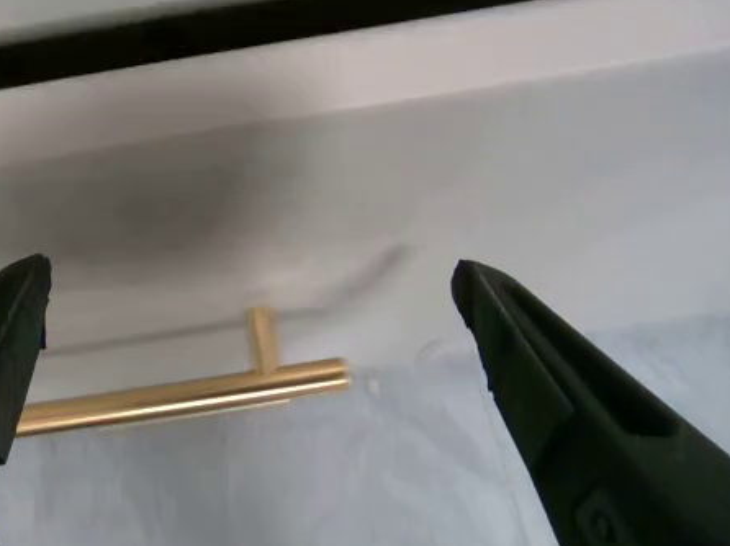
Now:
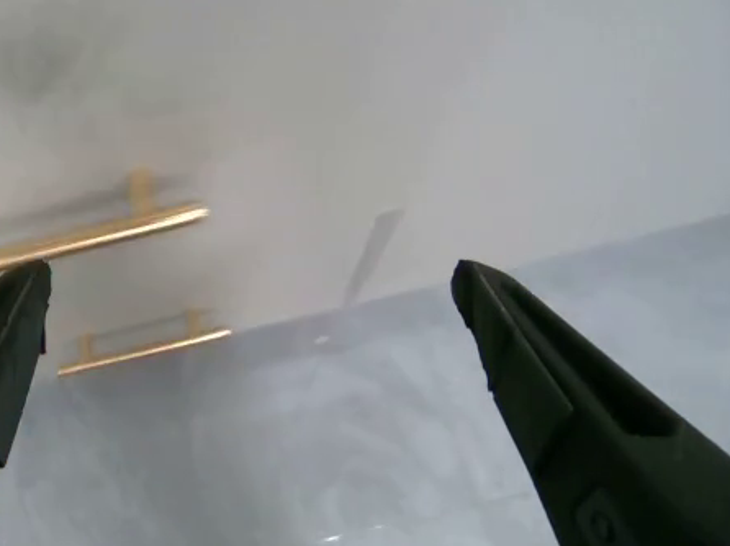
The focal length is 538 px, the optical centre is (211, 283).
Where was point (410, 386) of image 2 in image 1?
[472, 437]
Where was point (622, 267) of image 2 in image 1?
[726, 325]
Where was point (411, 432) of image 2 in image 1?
[470, 489]
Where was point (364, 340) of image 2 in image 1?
[425, 381]
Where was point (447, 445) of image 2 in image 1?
[510, 508]
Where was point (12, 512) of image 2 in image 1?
[26, 536]
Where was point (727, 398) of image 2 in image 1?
out of view
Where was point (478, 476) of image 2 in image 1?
out of view
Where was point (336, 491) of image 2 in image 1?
out of view
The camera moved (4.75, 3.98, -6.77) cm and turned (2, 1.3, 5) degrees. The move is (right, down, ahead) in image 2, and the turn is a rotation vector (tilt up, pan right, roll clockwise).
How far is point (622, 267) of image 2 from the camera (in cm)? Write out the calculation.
Same point in image 1: (726, 325)
Lens distortion: too large to triangulate
Depth by eye ≈ 69.4 cm
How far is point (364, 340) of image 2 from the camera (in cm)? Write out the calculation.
Same point in image 1: (425, 381)
Lens distortion: small
With the camera's turn undone = (425, 381) rotated by (-2, -1.3, -5) degrees = (421, 381)
Disparity in x = 421 − 364 = 57 px
Pixels from centre = 421 − 211 = 210 px
Depth = (focal length × move right − pixels from centre × move ahead) / disparity = (538 × 4.75 − 210 × (-6.77)) / 57 = (2555.5 − (-1421.7)) / 57 = 3977.2 / 57 = 69.8 cm
